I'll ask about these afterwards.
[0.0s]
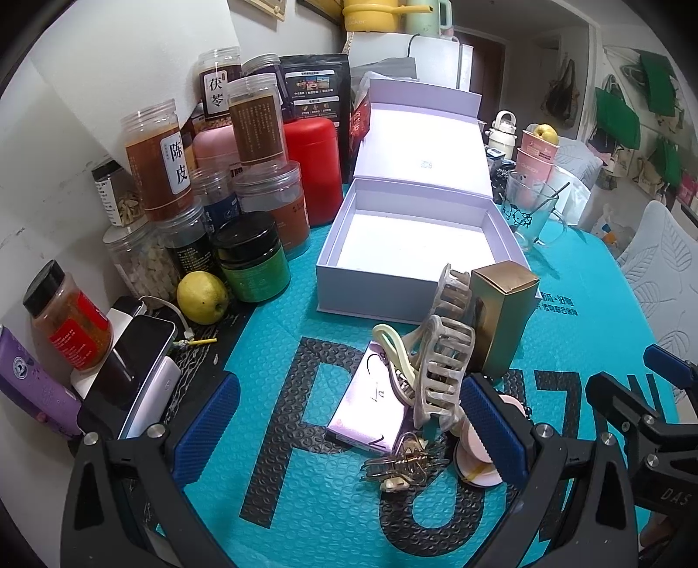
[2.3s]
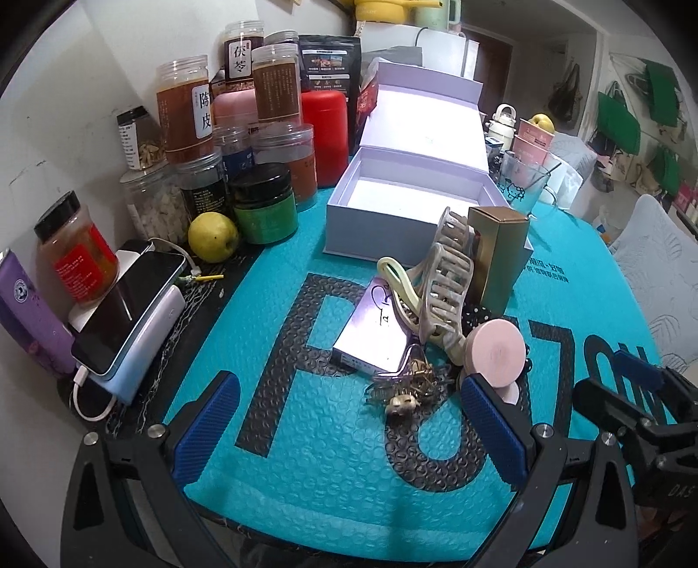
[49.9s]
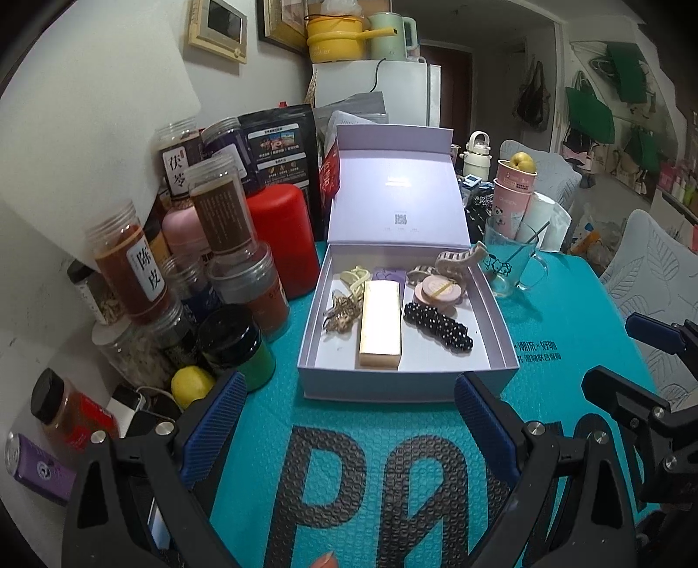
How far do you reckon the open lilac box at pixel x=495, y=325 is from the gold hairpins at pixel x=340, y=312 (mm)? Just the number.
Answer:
193
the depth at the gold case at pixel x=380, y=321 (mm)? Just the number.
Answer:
290
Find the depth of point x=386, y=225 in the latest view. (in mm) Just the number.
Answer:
400
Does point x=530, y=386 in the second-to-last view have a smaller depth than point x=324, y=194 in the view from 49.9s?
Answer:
Yes
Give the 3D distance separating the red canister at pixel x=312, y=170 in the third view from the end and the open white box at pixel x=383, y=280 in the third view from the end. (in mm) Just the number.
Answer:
196
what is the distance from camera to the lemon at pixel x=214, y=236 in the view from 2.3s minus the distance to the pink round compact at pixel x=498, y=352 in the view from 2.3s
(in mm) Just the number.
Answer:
77
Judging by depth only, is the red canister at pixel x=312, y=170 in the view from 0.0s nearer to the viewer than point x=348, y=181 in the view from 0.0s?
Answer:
Yes
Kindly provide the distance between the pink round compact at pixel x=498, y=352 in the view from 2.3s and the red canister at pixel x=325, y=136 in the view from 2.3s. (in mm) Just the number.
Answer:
347
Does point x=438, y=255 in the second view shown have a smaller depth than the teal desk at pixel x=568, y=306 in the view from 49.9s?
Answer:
Yes
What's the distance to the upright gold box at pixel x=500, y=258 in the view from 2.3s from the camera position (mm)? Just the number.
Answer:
183
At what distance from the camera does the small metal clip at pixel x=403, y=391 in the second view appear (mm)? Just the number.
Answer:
162
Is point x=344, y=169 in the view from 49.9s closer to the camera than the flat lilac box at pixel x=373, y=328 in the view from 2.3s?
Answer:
No
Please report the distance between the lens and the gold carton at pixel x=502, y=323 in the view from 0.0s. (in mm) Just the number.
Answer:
161
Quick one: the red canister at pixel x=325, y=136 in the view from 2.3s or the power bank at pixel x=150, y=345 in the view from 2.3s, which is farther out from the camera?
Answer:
red canister
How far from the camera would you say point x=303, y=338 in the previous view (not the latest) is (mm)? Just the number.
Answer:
211
